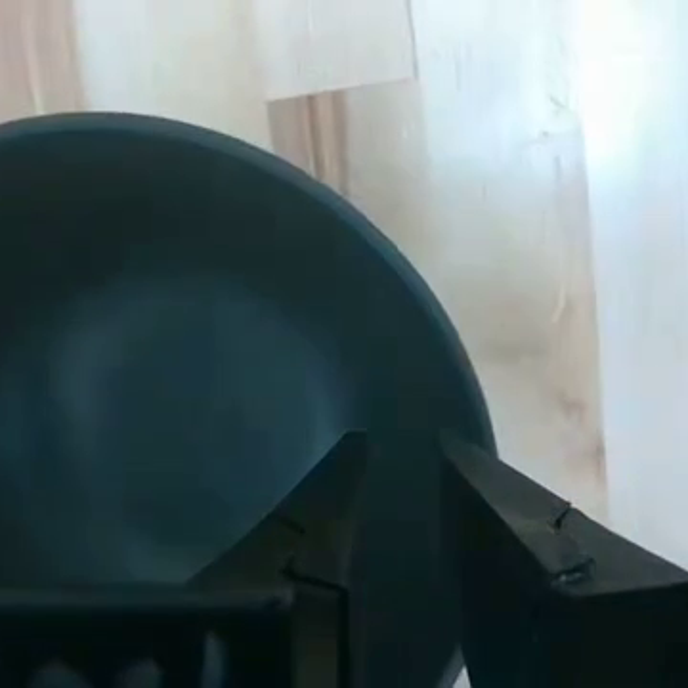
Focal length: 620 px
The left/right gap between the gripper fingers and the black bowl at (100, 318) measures 77 millimetres to the left.
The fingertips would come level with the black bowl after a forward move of 69 millimetres.
